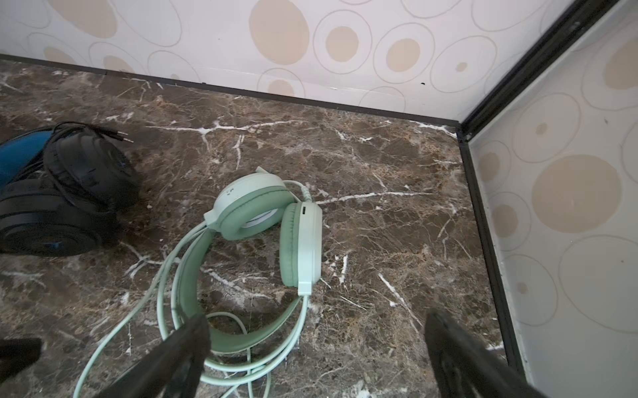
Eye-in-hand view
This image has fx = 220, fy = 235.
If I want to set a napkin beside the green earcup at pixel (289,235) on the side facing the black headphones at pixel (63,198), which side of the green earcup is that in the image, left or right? left
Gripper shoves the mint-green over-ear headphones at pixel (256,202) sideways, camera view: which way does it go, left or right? left
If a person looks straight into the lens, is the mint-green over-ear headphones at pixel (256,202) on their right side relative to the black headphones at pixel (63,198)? no
